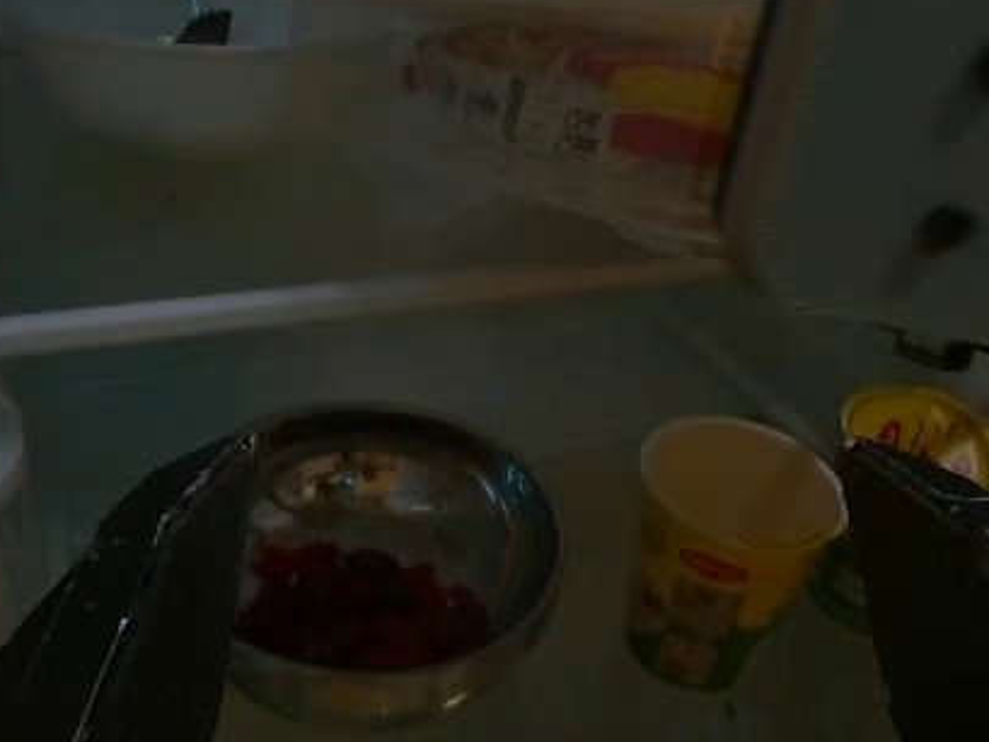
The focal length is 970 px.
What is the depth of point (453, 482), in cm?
44.1
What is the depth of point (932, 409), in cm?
46.3
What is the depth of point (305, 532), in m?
0.415
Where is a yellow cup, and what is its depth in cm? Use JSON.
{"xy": [733, 542], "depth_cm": 37.4}
